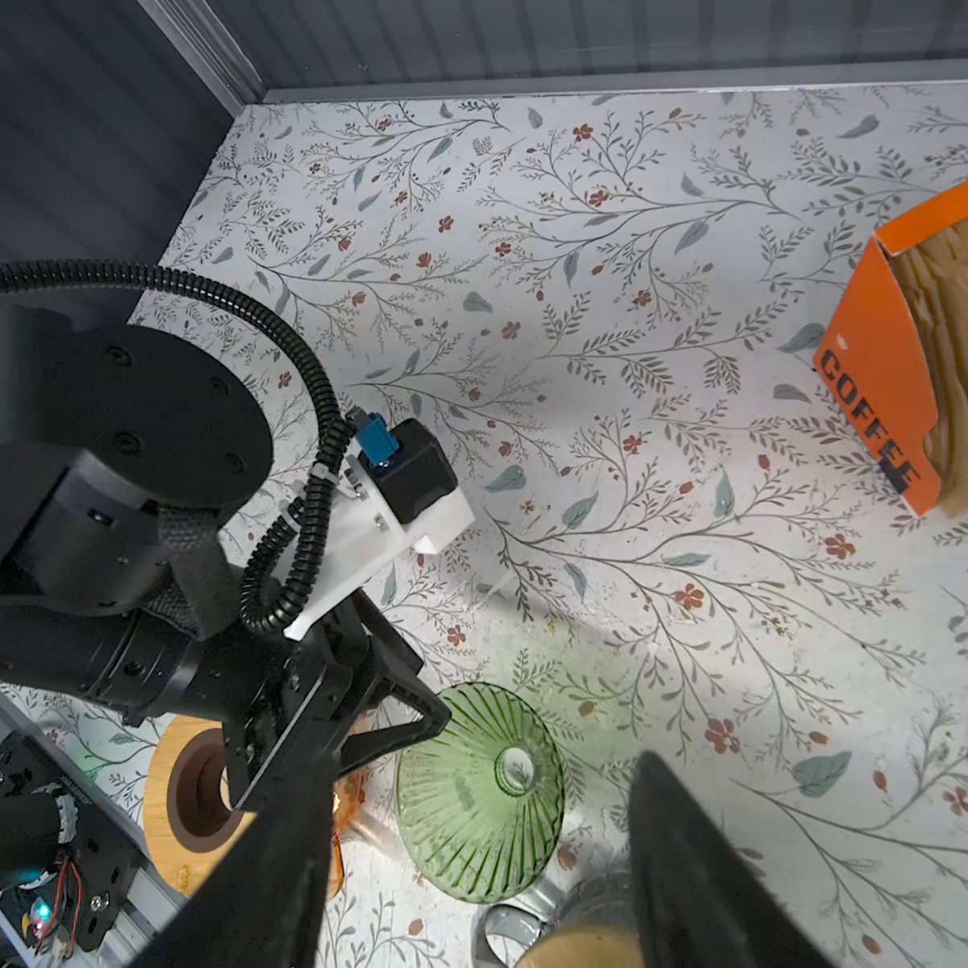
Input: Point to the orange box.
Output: <882, 369>
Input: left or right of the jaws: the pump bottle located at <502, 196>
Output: pump bottle not visible
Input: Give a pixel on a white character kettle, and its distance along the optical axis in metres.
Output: white character kettle not found
